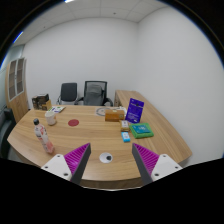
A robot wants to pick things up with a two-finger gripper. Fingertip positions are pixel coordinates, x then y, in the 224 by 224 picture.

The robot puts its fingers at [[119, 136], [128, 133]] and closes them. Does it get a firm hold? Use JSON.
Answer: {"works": true}

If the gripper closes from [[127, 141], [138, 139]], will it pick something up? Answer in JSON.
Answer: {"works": false, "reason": "finger_hits_object"}

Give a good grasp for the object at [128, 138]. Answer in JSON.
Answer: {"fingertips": [[119, 139], [131, 137]]}

